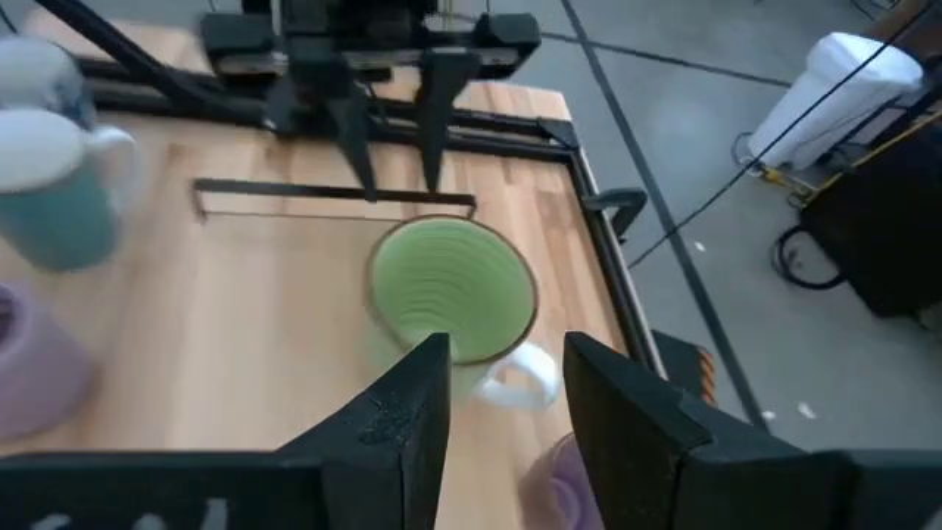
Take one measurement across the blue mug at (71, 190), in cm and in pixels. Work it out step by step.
Physical size: about 13.4 cm
Endpoints: (71, 121), (71, 270)
Size in the image = 270 - 121 = 149 px
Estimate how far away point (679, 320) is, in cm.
174.6
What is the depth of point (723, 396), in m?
1.60
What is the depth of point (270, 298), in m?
0.48
